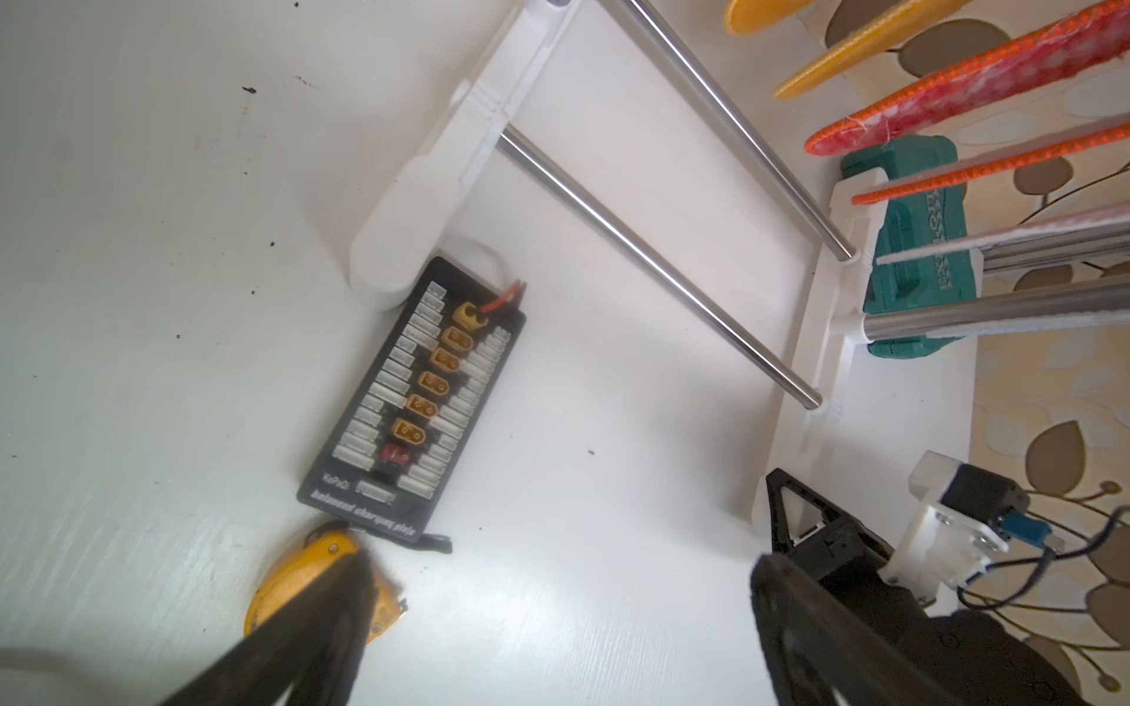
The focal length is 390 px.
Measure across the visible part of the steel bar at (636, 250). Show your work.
True size ~ 35.9 cm
Edge pixels: (502, 133), (817, 407)
Size in pixels = sqrt((817 - 502)**2 + (407 - 133)**2) = 417 px
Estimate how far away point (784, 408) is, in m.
0.402
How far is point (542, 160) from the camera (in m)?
0.287
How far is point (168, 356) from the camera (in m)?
0.188
